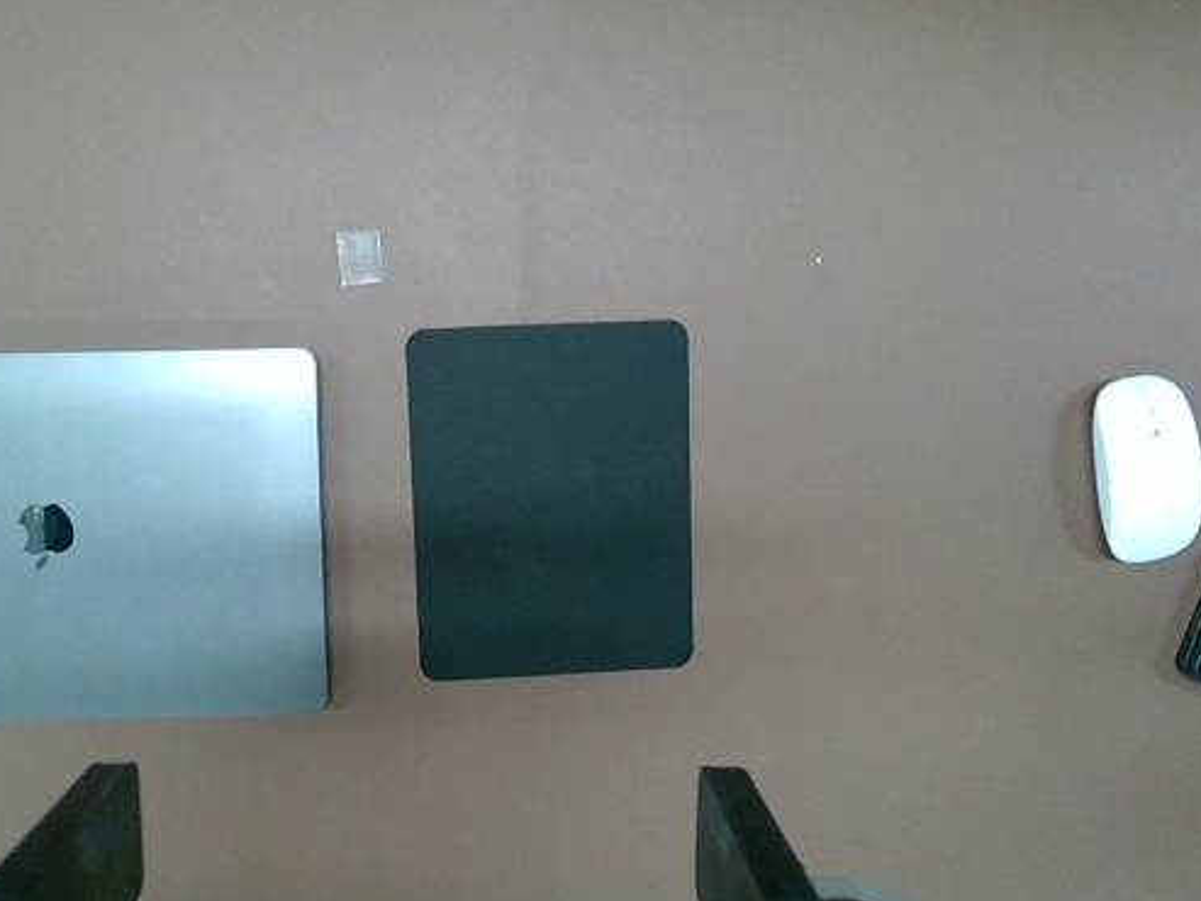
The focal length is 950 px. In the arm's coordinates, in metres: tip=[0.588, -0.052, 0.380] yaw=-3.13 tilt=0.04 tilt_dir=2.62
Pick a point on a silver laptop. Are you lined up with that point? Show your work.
Silver laptop: pixel (20, 532)
Where the gripper would land: (438, 467)
Error right in the image ≈ -0.235 m
Error up in the image ≈ -0.029 m
Image right, in the arm's axes = (cos(yaw), sin(yaw)) = (cos(-3.13), sin(-3.13)) = (-1.000, -0.012)
Image up, in the arm's axes = (-sin(yaw), cos(yaw)) = (0.012, -1.000)
Move = error right · image right + error up · image up = -0.235 · (-1.000, -0.012) + (-0.029) · (0.012, -1.000) = (0.235, 0.032) m
New position = tip + move = (0.588, -0.052) + (0.235, 0.032) = (0.823, -0.020) m
Distance to move = √(0.235² + 0.032²) = 0.237 m
Lined up (within 0.02 m)? 0.237 ≥ 0.02, so no
